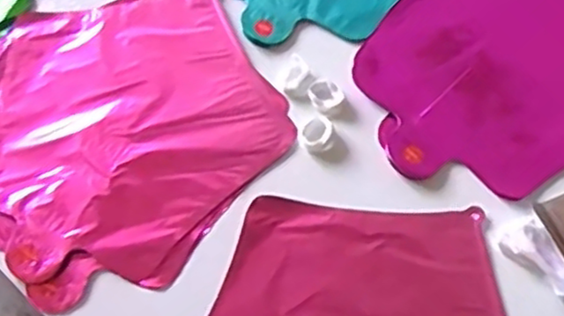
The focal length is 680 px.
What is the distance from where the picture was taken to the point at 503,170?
51.4 cm

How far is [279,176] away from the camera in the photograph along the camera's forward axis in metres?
0.514

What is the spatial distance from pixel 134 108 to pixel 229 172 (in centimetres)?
9.3

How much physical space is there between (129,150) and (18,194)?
89 mm

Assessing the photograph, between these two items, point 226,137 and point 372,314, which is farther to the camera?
point 226,137

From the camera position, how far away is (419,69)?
54.4 centimetres

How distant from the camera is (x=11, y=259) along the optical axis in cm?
48.6

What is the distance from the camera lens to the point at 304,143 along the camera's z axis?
1.709 ft

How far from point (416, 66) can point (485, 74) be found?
55 millimetres

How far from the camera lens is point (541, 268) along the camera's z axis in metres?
0.472

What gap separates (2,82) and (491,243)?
0.401 meters

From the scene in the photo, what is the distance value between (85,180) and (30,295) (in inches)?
3.61

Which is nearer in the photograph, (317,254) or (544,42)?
(317,254)

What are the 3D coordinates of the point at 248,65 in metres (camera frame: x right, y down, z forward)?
(-0.027, -0.075, 0.553)

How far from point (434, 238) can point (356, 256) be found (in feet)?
0.190

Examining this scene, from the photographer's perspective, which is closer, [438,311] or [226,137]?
[438,311]

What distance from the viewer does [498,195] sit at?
0.507 meters

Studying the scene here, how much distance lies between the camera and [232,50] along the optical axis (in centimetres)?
55.8

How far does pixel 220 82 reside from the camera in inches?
21.49

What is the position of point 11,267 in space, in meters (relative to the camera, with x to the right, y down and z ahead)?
(-0.194, 0.079, 0.485)

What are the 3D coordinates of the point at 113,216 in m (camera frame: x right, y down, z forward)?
(-0.125, 0.044, 0.500)
